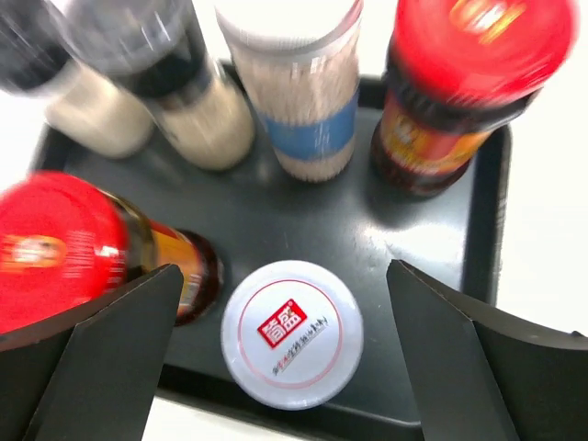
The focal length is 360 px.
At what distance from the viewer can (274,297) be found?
0.520 ft

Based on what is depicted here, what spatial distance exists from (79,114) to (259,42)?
16.7 centimetres

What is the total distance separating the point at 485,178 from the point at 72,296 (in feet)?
0.80

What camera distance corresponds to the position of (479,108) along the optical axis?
0.13 meters

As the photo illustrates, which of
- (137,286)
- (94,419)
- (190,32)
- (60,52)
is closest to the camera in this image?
(94,419)

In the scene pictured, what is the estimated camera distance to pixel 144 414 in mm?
112

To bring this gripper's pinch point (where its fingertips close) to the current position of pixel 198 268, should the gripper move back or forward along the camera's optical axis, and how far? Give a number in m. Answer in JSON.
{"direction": "forward", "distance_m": 0.070}

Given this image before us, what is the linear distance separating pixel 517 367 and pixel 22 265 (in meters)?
0.15

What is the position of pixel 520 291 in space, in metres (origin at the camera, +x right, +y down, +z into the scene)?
(0.147, 0.045, 0.235)

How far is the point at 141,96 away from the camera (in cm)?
18.2

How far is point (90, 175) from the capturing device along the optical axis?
0.29 metres

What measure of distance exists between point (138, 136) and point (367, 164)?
17.9 centimetres

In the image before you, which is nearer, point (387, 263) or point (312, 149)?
point (312, 149)

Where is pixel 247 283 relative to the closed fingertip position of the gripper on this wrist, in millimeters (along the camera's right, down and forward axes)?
(-17, 8, 13)

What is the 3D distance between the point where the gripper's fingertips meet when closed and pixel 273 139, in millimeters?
94

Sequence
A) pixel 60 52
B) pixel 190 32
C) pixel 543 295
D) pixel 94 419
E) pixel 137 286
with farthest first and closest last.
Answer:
pixel 543 295 → pixel 60 52 → pixel 190 32 → pixel 137 286 → pixel 94 419

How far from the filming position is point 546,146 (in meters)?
0.25

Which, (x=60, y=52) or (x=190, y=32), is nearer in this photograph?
(x=190, y=32)

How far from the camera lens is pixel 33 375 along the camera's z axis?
6.5cm

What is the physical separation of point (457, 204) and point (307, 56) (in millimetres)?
168

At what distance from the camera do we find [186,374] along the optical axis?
0.25m

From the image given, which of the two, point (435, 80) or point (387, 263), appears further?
point (387, 263)

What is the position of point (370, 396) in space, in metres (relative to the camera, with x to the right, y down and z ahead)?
(0.048, 0.111, 0.231)

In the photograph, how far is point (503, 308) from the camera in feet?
0.77

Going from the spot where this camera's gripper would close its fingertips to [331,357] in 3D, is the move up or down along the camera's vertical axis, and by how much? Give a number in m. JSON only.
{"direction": "down", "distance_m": 0.037}

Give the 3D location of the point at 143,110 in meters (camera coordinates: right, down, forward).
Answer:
(-0.117, -0.087, 0.277)

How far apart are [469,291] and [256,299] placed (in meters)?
0.15
